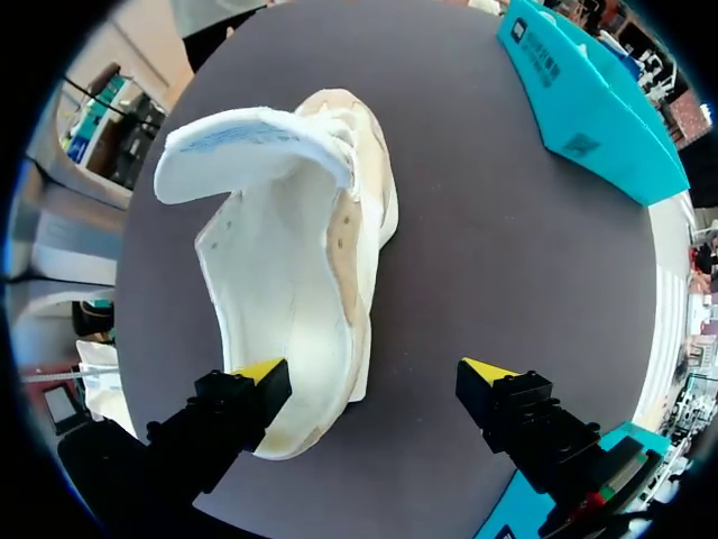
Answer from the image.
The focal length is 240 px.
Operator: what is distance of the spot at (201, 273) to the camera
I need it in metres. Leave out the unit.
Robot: 0.21
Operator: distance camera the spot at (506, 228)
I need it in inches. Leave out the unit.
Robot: 8
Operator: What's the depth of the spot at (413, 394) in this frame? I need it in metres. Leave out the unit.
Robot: 0.20
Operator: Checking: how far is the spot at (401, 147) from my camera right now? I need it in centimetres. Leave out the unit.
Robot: 22
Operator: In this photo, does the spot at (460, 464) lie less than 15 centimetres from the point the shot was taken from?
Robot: No.
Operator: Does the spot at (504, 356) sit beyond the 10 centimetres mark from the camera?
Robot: Yes.
